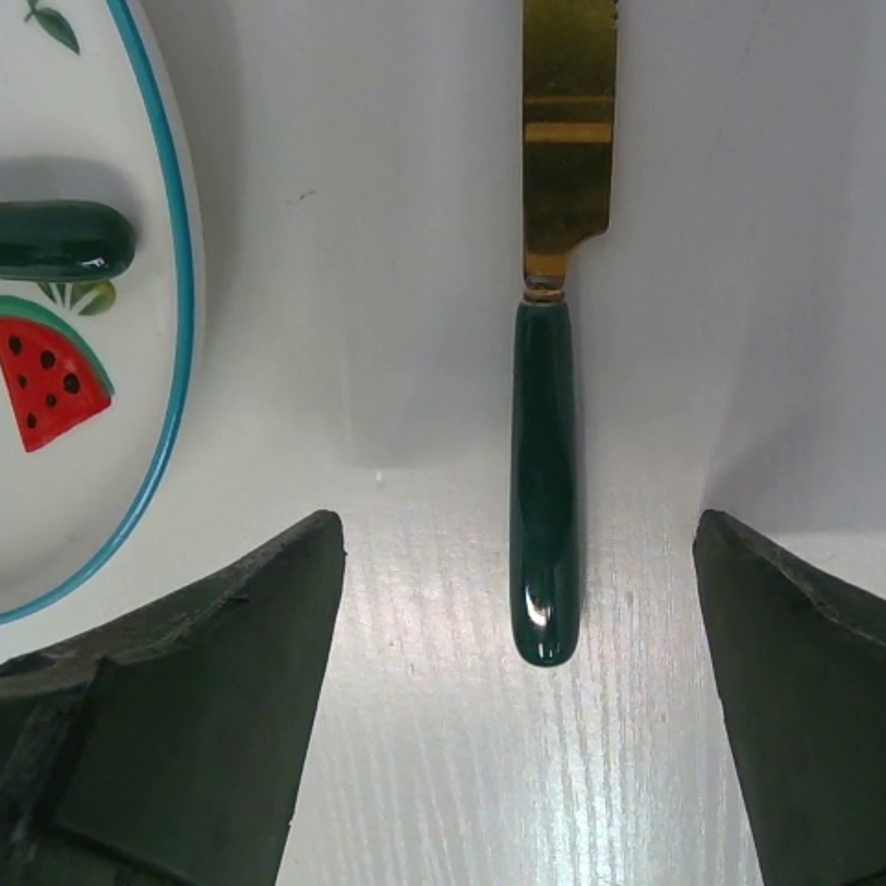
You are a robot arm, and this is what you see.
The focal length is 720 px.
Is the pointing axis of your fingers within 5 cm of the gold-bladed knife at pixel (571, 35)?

no

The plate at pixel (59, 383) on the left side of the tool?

yes

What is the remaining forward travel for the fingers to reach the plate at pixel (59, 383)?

about 33 mm

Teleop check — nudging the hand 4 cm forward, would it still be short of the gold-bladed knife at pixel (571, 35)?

yes

